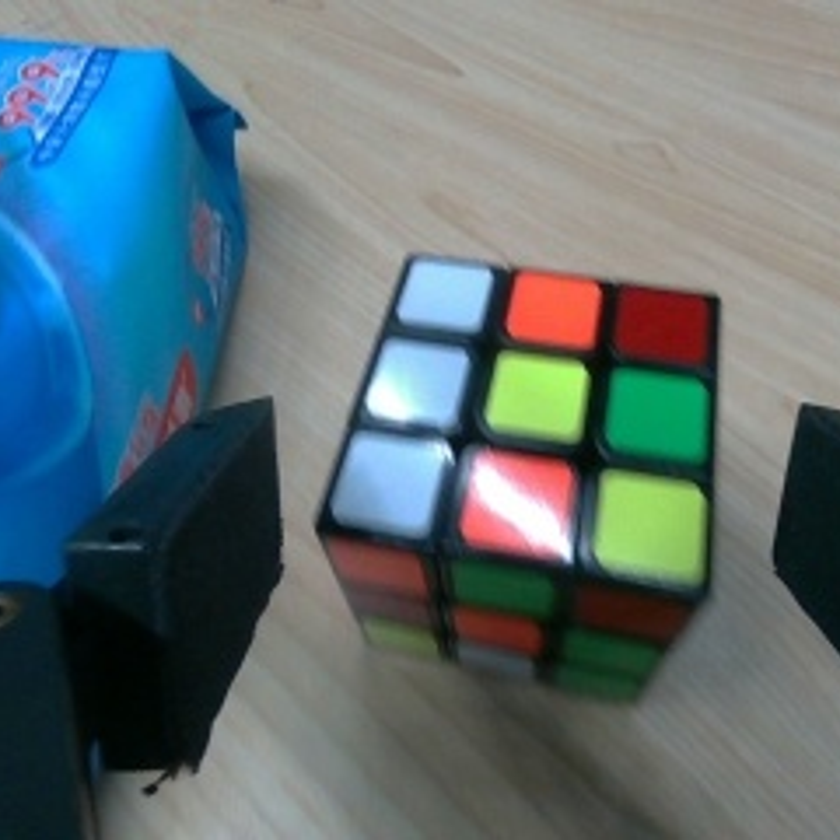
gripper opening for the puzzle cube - 5.3 centimeters
